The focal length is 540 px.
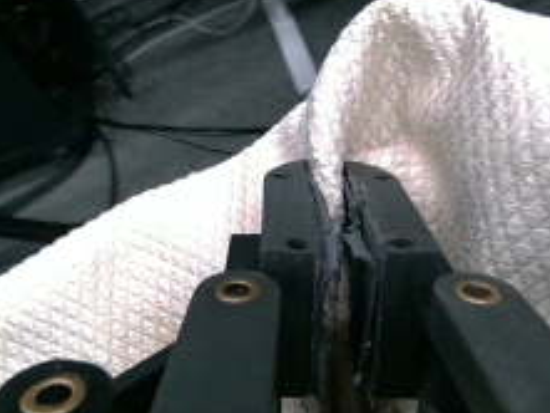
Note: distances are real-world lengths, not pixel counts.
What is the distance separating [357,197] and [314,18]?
5.254ft

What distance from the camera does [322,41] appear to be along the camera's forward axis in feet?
5.00

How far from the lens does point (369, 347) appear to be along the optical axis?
0.09 m

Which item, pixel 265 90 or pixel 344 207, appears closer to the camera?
pixel 344 207

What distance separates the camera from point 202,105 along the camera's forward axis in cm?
150.9

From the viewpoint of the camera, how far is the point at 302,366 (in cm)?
8.4

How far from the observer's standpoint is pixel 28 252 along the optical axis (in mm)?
1336

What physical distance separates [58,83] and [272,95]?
0.62 metres

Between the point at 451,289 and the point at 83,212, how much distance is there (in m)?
1.41

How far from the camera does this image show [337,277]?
0.312 ft

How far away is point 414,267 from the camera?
0.08m

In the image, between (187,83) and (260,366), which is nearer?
(260,366)

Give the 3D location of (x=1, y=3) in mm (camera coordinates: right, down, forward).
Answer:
(-774, -575, 1500)

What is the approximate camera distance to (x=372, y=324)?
8.5cm

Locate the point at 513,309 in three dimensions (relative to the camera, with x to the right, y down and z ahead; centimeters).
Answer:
(3.0, 1.3, 6.8)

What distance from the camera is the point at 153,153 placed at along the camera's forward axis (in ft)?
4.75

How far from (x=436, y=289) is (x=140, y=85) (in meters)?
1.67

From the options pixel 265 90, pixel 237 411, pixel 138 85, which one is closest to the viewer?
pixel 237 411

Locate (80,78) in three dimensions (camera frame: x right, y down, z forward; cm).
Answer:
(-57.7, -38.2, 159.2)

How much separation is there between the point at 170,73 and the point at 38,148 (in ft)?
1.47

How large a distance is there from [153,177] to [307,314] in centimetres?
135.1

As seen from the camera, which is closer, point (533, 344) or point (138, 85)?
point (533, 344)

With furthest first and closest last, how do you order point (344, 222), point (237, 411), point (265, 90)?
point (265, 90) > point (344, 222) > point (237, 411)
